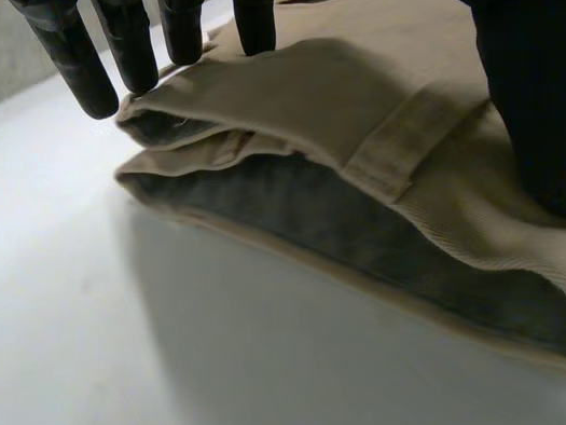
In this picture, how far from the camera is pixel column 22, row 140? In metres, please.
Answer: 0.44 meters
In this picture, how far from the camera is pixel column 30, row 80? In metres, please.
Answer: 0.55 meters
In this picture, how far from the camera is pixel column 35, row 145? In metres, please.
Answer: 0.43 meters
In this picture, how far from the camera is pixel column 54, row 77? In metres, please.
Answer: 0.56 meters
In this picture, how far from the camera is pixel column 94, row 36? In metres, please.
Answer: 0.57 meters
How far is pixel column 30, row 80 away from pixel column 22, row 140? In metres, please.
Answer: 0.16 meters
